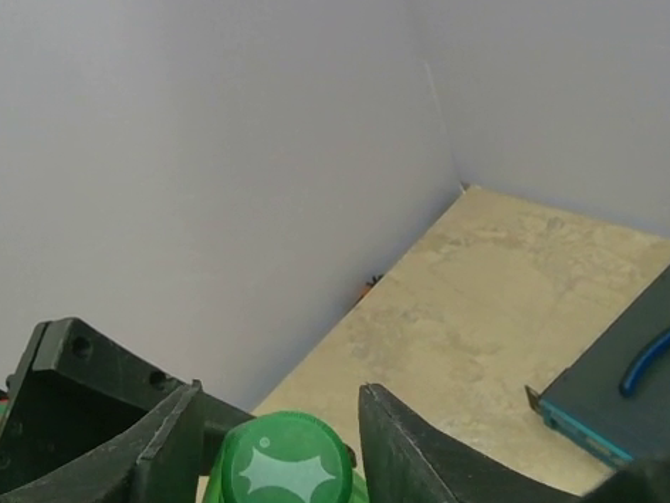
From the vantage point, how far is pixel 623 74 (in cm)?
64.6

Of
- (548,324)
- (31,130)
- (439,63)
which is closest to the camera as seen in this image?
(31,130)

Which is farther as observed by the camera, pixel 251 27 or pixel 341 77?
pixel 341 77

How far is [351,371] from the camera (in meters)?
0.764

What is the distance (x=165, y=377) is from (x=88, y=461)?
0.146 meters

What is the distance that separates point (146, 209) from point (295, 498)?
0.547 metres

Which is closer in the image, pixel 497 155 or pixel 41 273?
pixel 41 273

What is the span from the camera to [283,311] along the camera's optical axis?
79.5 cm

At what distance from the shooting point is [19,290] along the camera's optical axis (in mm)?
572

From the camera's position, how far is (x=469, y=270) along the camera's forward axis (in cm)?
81.4

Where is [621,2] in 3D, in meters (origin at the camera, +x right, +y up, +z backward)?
(0.270, 0.236, -0.600)

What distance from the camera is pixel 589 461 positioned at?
590mm

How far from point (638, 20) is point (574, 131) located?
160 millimetres

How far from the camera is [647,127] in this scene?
2.186 ft

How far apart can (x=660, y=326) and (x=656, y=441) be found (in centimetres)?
12.2

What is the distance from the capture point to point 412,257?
0.867 metres

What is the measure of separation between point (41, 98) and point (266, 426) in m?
0.501

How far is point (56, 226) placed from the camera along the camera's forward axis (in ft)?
1.895

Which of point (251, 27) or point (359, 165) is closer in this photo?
point (251, 27)

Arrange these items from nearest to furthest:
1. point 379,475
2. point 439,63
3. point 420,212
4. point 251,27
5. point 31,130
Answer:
point 379,475, point 31,130, point 251,27, point 439,63, point 420,212

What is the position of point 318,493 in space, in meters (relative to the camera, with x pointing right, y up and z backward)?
(-0.004, -0.051, -0.130)

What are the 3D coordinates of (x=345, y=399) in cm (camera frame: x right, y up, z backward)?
(1.1, -17.7, -73.7)

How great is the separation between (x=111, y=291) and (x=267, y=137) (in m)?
0.244
